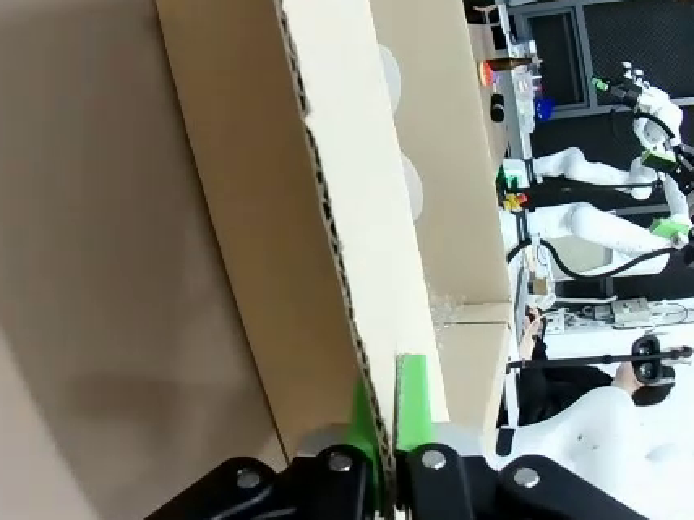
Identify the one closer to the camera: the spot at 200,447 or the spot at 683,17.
The spot at 200,447
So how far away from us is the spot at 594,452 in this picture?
~83.5 cm
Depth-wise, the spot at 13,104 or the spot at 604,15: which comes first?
The spot at 13,104
